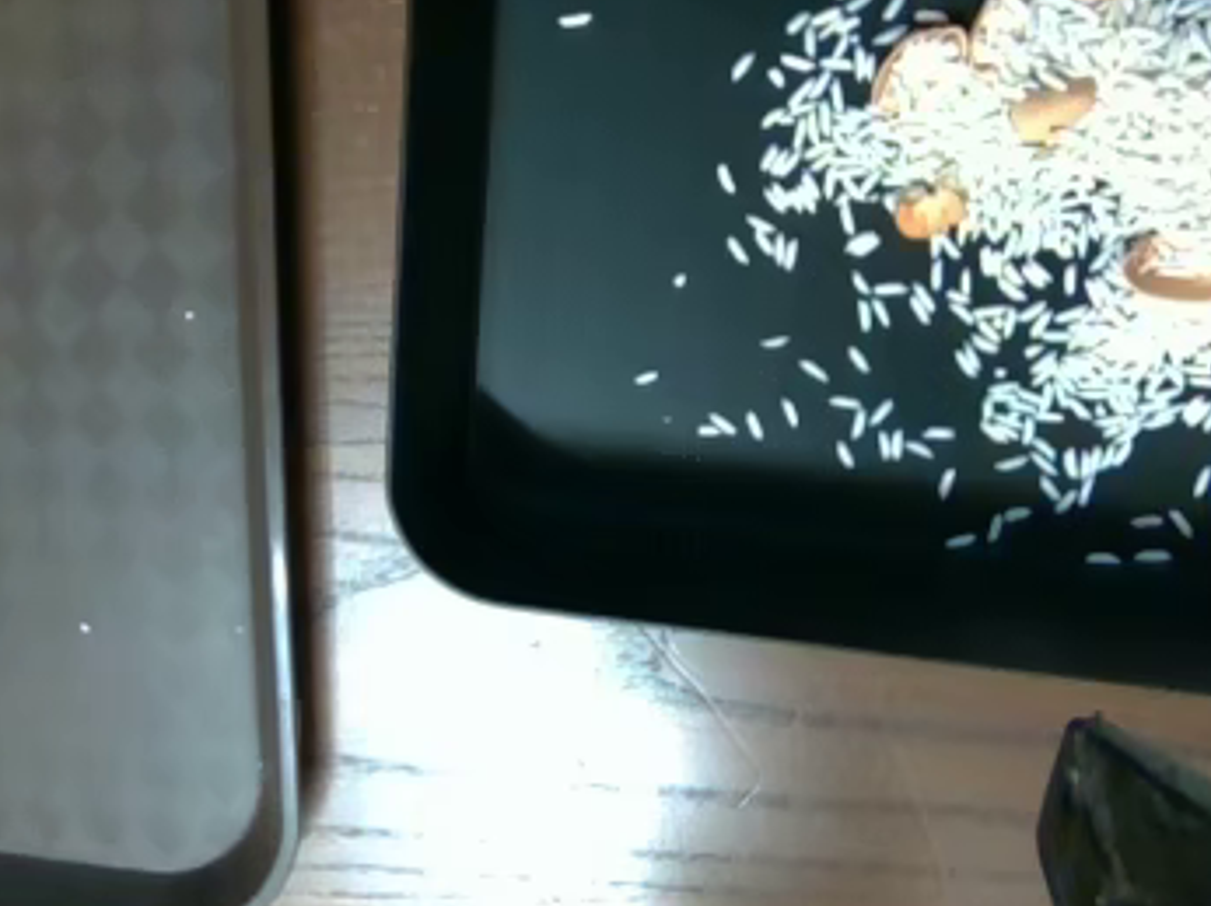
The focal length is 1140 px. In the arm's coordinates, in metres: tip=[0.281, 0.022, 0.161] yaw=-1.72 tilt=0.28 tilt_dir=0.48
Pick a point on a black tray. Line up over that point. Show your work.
Black tray: at (551, 302)
Going straight down, the gripper lands at: (596, 405)
Offset right in the image ≈ -0.011 m
Offset up in the image ≈ 0.024 m
Image right, in the arm's axes = (cos(yaw), sin(yaw)) = (cos(-1.72), sin(-1.72)) = (-0.149, -0.989)
Image up, in the arm's axes = (-sin(yaw), cos(yaw)) = (0.989, -0.149)
Move = offset right * image right + offset up * image up = -0.011 * (-0.149, -0.989) + 0.024 * (0.989, -0.149) = (0.025, 0.007) m
New position = tip + move = (0.281, 0.022) + (0.025, 0.007) = (0.306, 0.029) m
Length of the move = sqrt(0.025^2 + 0.007^2) = 0.026 m
Lined up before the move (within 0.02 m)? 0.026 >= 0.02, so no
